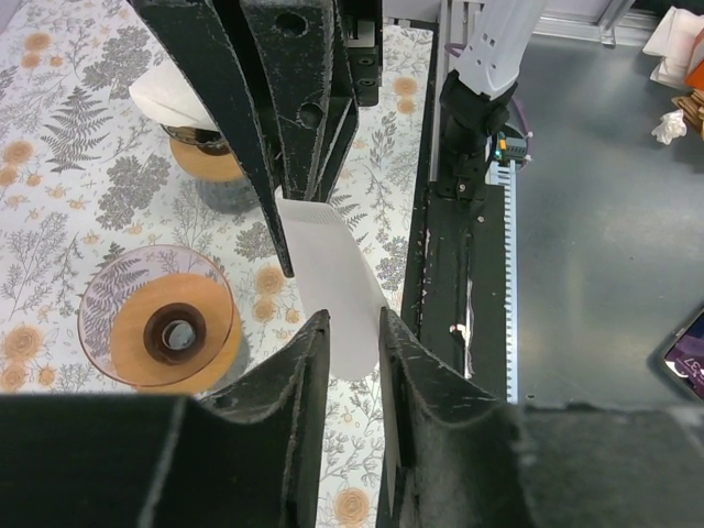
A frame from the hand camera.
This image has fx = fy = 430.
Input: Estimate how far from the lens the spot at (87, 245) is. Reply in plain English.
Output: From the viewpoint of this photo, the spot at (87, 245) is 58.3 cm away.
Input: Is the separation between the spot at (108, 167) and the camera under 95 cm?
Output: yes
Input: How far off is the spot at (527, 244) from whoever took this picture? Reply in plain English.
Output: The depth of the spot at (527, 244) is 60.8 cm.
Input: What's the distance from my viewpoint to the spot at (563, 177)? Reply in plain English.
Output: Measured from the camera, the spot at (563, 177) is 65.0 cm away.
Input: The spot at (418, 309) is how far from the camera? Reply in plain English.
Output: From where the picture was taken, the spot at (418, 309) is about 57.2 cm away.
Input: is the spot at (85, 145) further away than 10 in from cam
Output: yes
